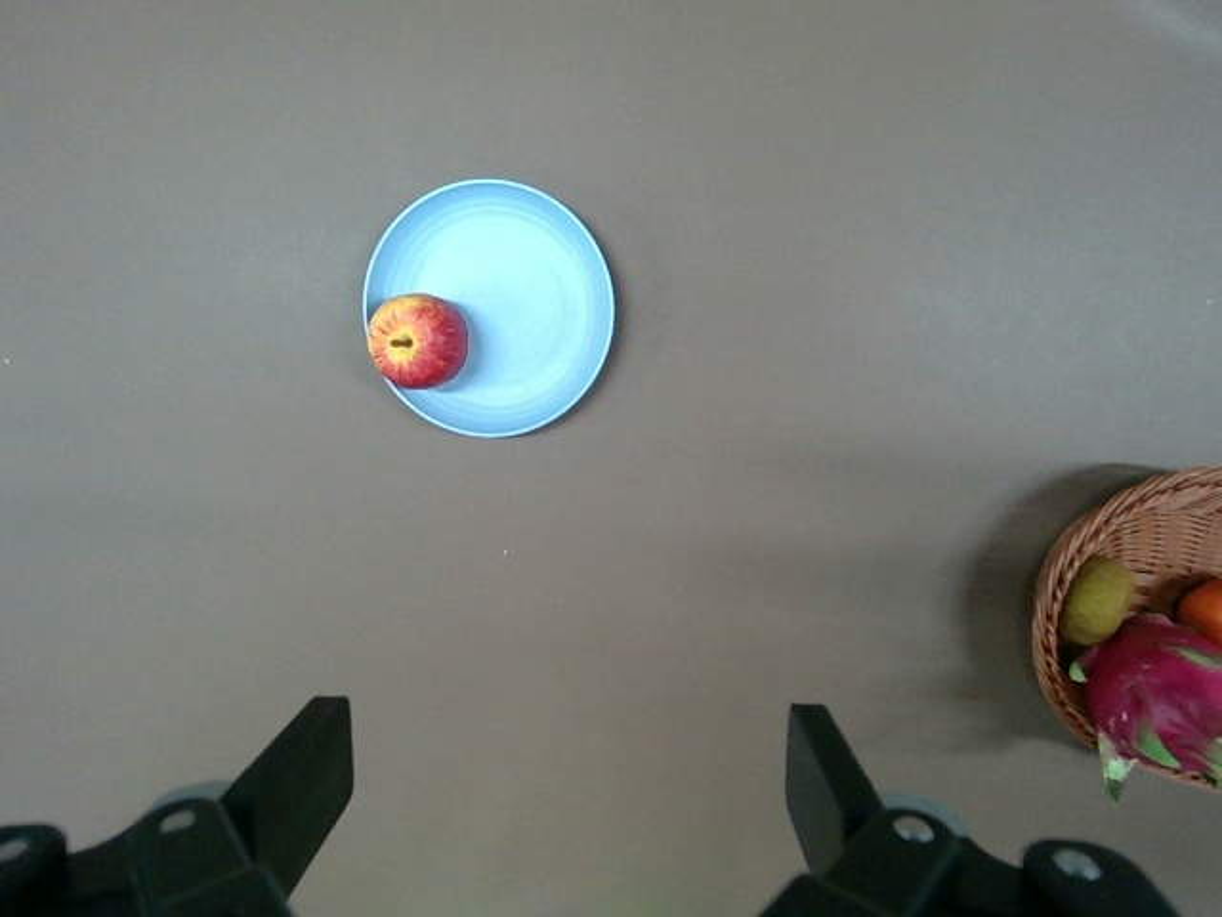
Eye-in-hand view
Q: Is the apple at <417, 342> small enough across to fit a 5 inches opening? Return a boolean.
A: true
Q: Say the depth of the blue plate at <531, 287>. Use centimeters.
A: 59.1 centimeters or so.
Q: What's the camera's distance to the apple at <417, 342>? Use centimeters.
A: Approximately 55.2 centimeters.
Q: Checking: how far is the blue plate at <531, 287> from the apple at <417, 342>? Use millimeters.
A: It comes to 103 millimeters.
